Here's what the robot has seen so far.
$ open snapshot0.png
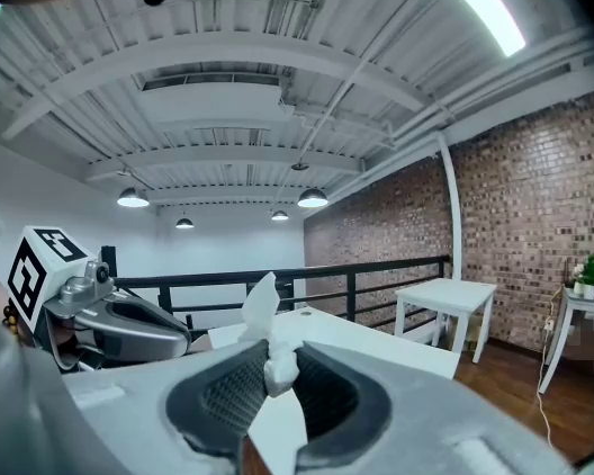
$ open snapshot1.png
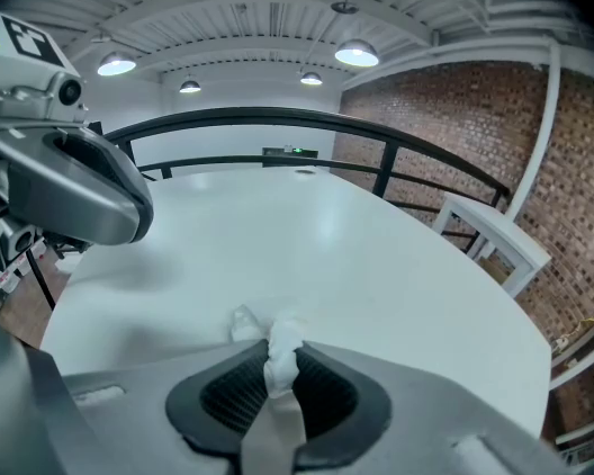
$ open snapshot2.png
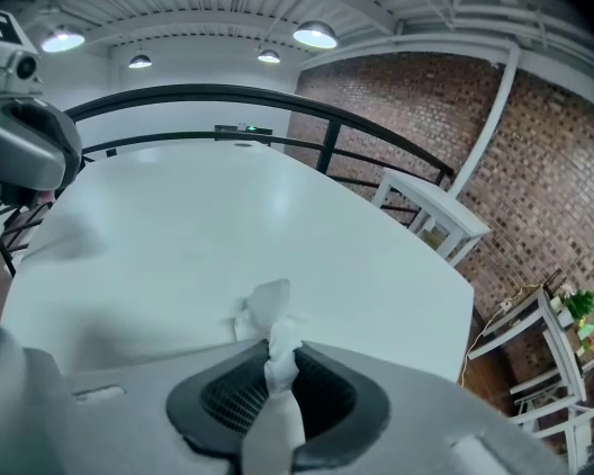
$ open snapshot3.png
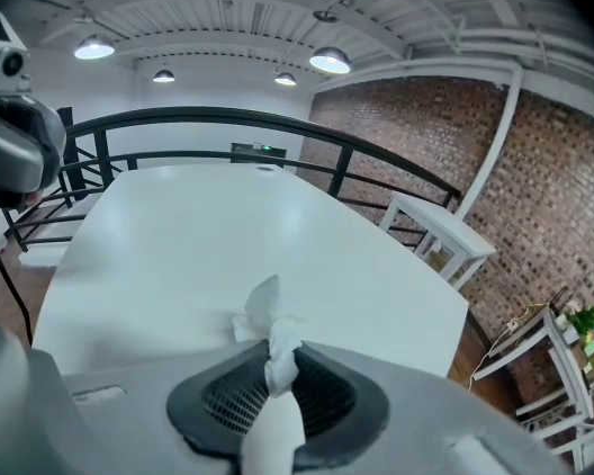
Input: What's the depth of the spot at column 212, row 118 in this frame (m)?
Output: It's about 0.7m away.
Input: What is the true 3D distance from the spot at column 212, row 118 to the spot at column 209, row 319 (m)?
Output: I get 0.9m.
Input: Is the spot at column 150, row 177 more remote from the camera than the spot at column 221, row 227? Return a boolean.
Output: True
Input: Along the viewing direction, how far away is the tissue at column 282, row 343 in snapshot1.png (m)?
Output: Estimated at 0.1m.
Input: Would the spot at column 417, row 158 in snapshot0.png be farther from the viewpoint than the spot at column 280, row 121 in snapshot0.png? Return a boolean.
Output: True
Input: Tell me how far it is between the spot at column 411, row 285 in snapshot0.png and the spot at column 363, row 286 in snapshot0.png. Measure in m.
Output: ~1.2m
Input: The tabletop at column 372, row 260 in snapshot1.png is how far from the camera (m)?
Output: That's 0.2m.
